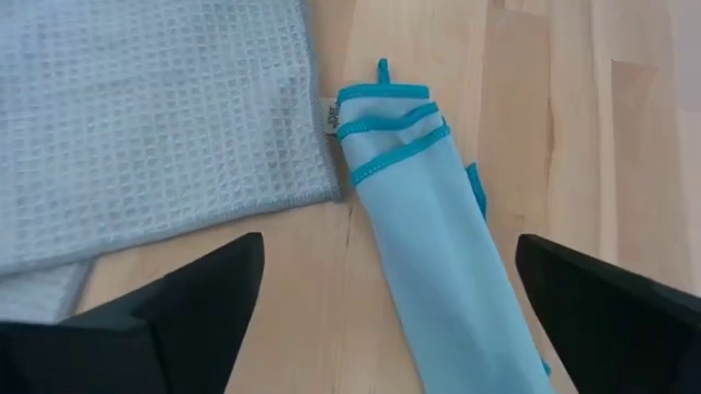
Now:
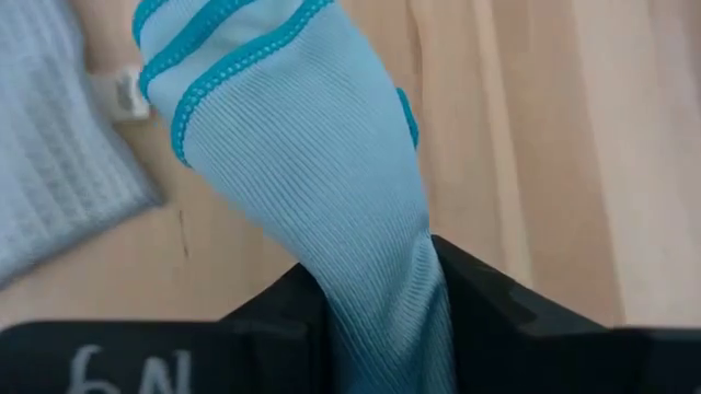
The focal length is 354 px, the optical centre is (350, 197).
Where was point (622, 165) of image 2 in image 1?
out of view
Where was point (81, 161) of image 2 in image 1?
[294, 154]
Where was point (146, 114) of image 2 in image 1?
hidden
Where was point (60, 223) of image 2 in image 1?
[269, 194]
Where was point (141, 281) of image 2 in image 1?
[309, 253]
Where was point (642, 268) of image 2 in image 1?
out of view
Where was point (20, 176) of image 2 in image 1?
[251, 153]
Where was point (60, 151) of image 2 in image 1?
[282, 143]
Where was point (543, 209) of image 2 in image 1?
hidden
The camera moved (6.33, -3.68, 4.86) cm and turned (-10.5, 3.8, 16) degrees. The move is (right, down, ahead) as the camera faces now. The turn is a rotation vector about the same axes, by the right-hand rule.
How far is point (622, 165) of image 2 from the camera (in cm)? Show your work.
In image 1: out of view, so can't triangulate
Depth by eye ≈ 19.1 cm
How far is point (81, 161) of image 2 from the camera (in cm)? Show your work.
In image 1: (294, 154)
Lens distortion: small
With the camera's turn undone = (294, 154) rotated by (10.5, -3.8, -16) degrees = (248, 107)
Parallax in x = 248 − 81 = 167 px
Pixels from centre = 248 − 350 = -102 px
Depth = (focal length × move right − pixels from centre × move ahead) ÷ parallax = (354 × 6.33 − (-102) × 4.86) ÷ 167 = (2240.82 − (-495.72)) ÷ 167 = 2736.54 ÷ 167 = 16.4 cm
